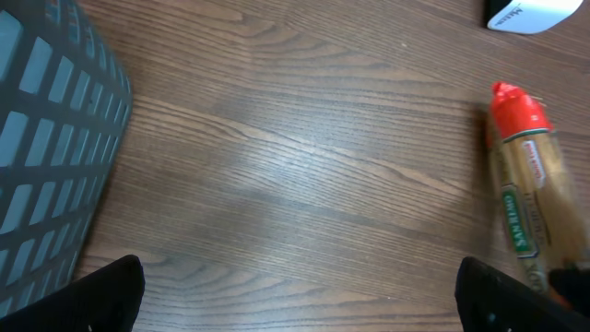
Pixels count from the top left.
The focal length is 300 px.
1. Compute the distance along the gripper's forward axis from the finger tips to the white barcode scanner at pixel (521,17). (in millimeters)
Approximately 342 millimeters.
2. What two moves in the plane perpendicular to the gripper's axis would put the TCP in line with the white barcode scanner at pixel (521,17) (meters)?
Move the gripper 0.279 meters to the right and 0.077 meters up.
